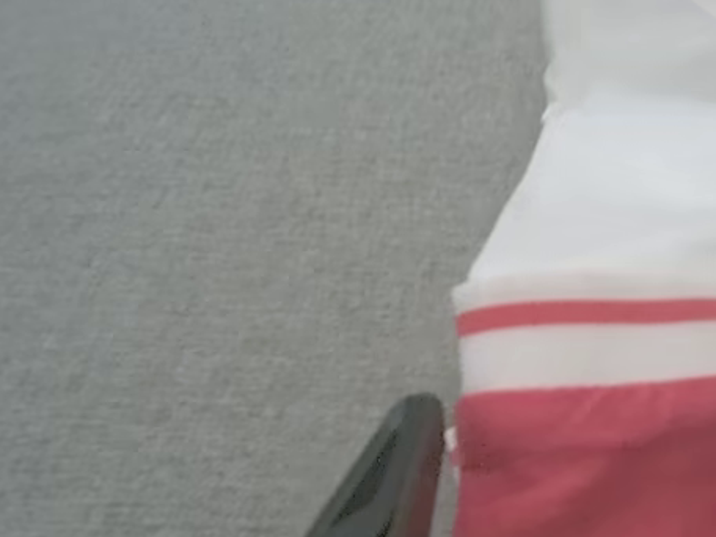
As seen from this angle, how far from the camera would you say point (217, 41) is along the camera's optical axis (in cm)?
25.7

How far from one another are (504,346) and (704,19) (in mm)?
91

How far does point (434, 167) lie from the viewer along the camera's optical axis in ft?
0.630

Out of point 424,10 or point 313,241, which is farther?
point 424,10

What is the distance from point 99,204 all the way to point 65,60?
3.15 inches

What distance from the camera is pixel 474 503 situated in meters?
0.107

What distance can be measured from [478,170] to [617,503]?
0.103 m

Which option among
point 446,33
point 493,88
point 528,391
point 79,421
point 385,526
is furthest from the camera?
point 446,33

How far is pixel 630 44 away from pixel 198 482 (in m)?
0.123

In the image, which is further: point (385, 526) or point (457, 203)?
point (457, 203)

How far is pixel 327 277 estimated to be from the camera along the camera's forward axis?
0.170 m

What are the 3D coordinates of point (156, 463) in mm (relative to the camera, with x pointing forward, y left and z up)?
(145, 34, -34)

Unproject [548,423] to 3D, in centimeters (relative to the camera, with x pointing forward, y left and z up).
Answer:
(10.6, -2.6, -2.2)

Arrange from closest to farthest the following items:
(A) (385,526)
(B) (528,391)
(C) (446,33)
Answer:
(A) (385,526)
(B) (528,391)
(C) (446,33)

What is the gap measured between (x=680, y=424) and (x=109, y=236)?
0.446 feet

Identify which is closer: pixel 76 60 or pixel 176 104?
pixel 176 104

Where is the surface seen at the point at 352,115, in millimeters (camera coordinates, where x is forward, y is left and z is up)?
(214, 0, 40)

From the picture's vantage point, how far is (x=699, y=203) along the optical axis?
131 mm

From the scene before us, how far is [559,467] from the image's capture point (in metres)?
0.105

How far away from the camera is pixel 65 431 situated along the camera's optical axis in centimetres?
15.5

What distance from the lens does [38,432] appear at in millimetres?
156

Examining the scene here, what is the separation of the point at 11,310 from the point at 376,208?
7.6 centimetres

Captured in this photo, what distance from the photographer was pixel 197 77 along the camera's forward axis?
0.241 meters
